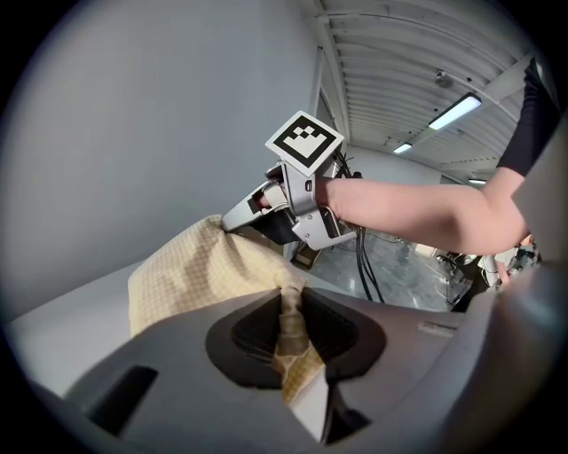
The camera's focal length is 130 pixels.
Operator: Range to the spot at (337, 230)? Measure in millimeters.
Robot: ~152 millimeters
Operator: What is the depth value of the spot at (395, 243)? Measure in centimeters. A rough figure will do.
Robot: ~313 centimeters
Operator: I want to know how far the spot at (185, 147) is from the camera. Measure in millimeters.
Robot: ~344 millimeters
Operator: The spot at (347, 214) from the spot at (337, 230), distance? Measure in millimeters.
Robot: ~24 millimeters
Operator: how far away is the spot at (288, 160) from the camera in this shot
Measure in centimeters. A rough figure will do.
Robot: ~12 centimeters
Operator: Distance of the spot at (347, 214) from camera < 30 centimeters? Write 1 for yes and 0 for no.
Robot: 1
